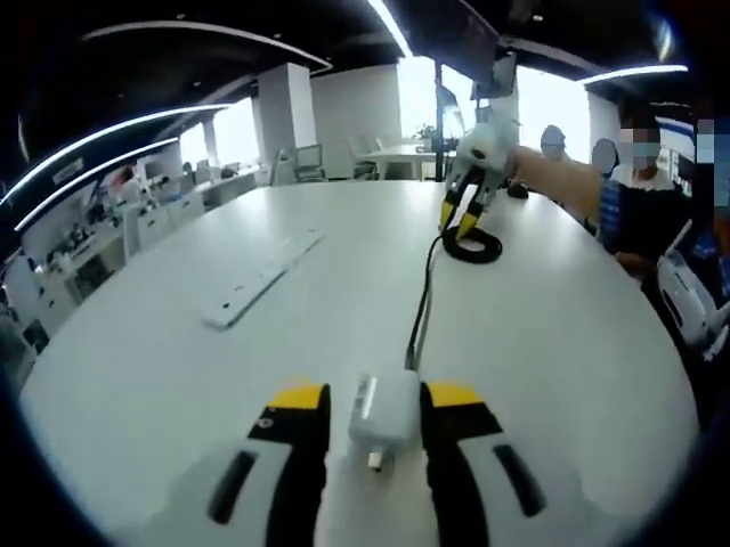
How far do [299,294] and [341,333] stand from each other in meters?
0.088

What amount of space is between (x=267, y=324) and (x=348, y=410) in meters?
0.133

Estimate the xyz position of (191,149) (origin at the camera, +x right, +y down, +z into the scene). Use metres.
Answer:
(-5.168, -3.540, 4.805)

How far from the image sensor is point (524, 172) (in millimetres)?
350

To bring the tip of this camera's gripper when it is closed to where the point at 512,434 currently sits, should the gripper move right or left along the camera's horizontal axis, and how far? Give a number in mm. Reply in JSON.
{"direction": "right", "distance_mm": 100}

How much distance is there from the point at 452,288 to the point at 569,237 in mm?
343

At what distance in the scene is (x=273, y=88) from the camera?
10.365 ft

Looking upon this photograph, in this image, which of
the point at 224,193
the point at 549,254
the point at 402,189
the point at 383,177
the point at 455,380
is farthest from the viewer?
the point at 224,193

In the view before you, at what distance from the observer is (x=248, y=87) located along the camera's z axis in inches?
139.42

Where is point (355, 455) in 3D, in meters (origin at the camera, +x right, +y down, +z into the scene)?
(-0.010, 0.117, 0.122)

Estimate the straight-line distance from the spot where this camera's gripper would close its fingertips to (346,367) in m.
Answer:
0.070

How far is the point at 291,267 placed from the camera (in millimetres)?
338

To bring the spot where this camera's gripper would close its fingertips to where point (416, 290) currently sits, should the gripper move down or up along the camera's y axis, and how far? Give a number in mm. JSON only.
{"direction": "up", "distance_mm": 31}

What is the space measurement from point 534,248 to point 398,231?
0.241 metres

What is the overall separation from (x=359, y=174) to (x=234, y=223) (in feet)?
7.635

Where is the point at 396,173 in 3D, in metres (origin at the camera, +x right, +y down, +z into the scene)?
(0.299, -1.164, 2.657)

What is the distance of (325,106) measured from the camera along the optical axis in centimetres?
436.8

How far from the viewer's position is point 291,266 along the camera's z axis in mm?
340

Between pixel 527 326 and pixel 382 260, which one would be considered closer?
pixel 527 326

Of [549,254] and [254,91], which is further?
[254,91]

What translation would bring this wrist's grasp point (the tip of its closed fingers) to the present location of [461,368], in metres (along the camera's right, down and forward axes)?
(0.075, 0.027, 0.049)

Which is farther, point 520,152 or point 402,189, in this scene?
point 402,189

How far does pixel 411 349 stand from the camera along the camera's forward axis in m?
0.190

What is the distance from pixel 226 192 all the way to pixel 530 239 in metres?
3.221

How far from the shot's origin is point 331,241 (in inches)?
15.94

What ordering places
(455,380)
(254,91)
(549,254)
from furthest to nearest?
1. (254,91)
2. (549,254)
3. (455,380)

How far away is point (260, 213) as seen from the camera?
1.993 feet
